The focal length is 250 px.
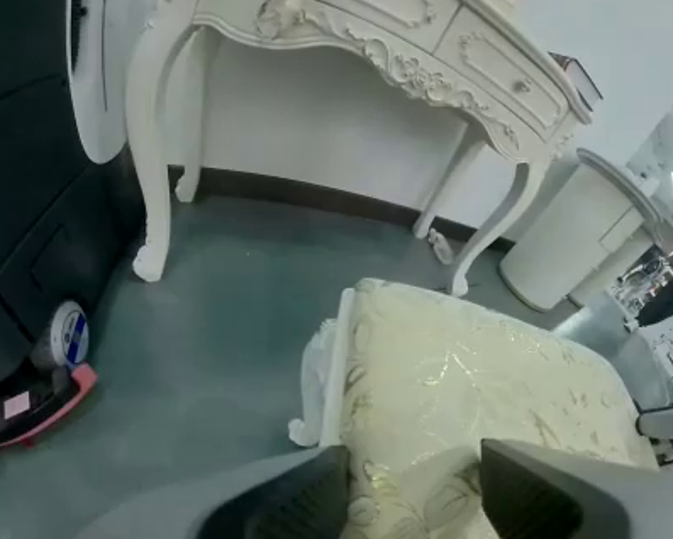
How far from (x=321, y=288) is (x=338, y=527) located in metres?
0.699

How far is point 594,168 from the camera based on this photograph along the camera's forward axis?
0.756 m

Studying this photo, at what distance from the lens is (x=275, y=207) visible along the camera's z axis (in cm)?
102.5

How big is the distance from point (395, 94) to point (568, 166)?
997mm

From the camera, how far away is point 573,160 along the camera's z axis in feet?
3.184

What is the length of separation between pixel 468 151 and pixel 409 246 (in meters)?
0.460

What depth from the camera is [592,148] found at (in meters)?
0.964

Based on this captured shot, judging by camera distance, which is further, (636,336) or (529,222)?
(636,336)

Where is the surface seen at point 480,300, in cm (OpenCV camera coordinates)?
(60.6, 11.7, 97.1)

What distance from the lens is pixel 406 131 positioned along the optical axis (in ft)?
3.045

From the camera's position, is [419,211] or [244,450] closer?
[244,450]

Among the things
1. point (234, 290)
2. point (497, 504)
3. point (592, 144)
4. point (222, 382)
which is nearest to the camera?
point (497, 504)

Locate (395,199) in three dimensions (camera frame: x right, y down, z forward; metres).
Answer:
(0.253, -0.319, 1.135)

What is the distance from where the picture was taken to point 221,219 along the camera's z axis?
88.5cm

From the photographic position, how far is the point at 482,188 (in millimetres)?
1130

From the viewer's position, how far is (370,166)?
3.342 feet

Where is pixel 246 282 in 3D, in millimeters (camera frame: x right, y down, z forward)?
(-243, 30, 711)

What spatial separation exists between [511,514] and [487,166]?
51.51 inches

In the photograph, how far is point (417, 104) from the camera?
855 mm

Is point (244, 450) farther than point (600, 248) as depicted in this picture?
No

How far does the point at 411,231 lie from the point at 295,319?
2.598 ft

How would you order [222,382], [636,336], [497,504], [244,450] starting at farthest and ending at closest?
1. [636,336]
2. [222,382]
3. [244,450]
4. [497,504]

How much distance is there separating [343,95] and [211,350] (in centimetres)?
84.4
